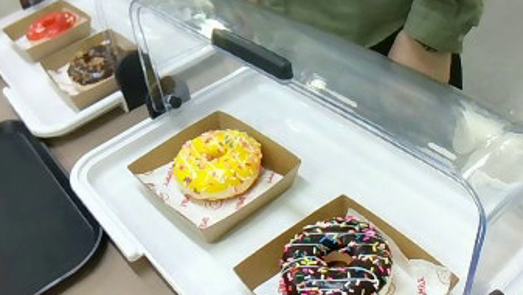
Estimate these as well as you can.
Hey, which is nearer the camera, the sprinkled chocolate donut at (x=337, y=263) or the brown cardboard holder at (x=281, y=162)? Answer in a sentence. Comparing how far the sprinkled chocolate donut at (x=337, y=263) and the brown cardboard holder at (x=281, y=162) are from the camera, the nearer is the sprinkled chocolate donut.
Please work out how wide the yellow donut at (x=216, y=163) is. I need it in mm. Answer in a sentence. The true width of the yellow donut at (x=216, y=163) is 90 mm.
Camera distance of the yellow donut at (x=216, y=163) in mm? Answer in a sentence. In this image, the depth of the yellow donut at (x=216, y=163) is roughly 569 mm.
